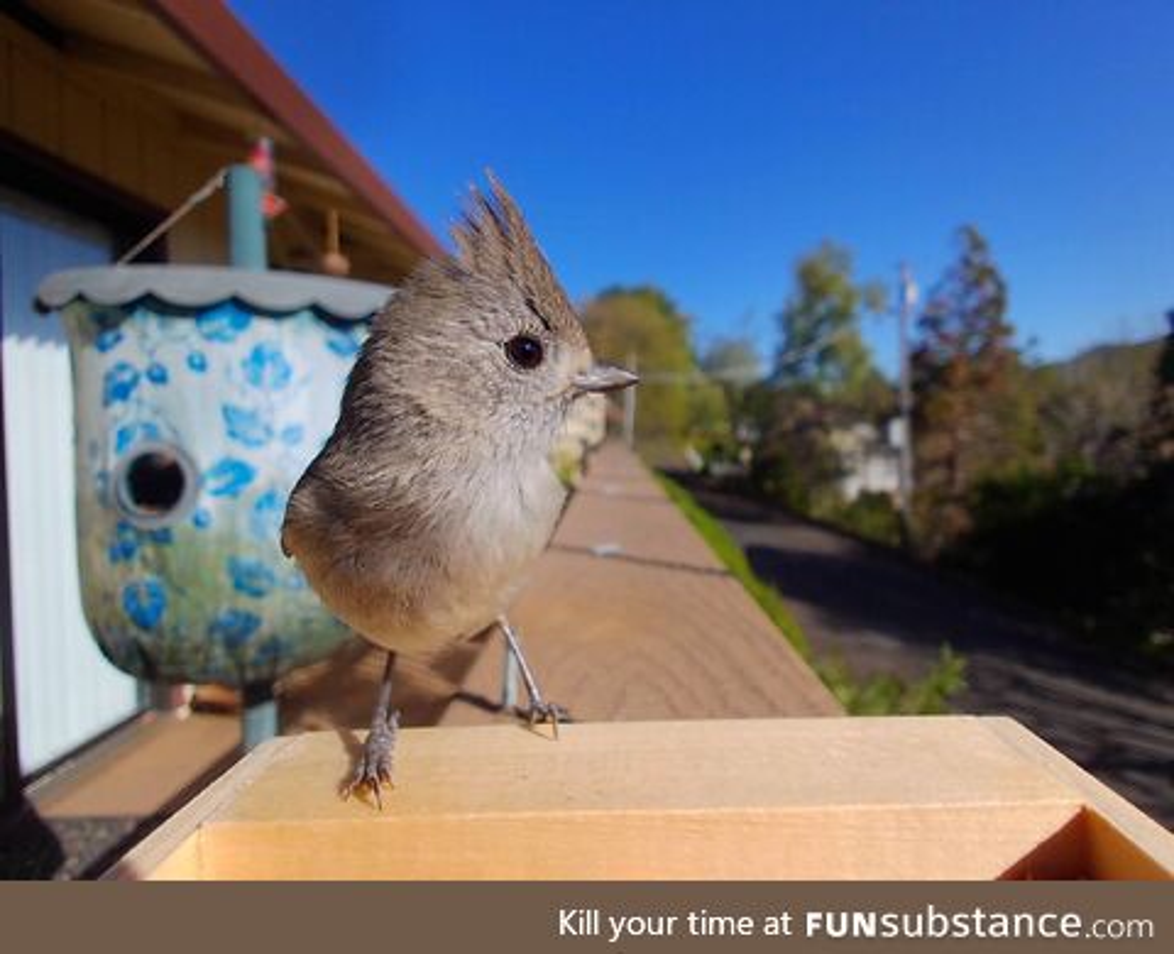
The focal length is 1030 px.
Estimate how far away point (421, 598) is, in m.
0.443
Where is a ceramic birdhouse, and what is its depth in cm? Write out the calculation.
Location: (201, 458)
Edge pixels: (196, 678), (206, 267)
Apparent size = √((206 - 196)² + (678 - 267)²) = 411 px
Actual size ≈ 23.0 cm
Distance from the camera = focal length × actual size / apparent size = 1030 × 23.0 / 411 = 57.6 cm
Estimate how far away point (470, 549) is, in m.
0.444
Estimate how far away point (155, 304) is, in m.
0.563
